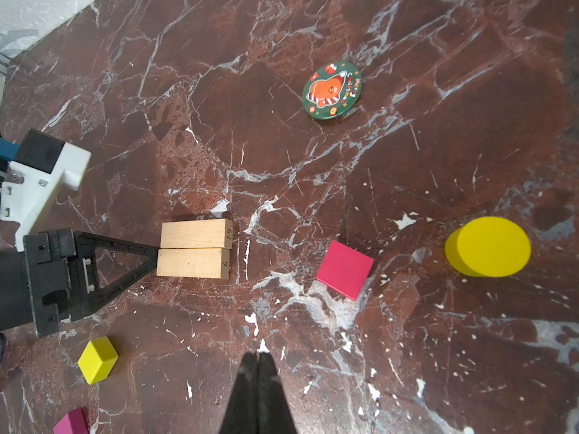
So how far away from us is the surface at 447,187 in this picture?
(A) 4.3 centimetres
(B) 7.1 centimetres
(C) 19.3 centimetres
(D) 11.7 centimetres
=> C
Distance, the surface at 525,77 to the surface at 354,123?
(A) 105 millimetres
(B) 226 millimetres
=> A
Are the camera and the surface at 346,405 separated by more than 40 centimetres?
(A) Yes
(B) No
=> B
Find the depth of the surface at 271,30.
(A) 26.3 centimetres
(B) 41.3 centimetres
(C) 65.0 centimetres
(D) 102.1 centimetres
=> A
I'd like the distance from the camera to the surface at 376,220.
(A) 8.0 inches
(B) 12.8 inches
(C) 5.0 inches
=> A
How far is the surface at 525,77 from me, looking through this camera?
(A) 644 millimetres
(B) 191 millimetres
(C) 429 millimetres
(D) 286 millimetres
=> B
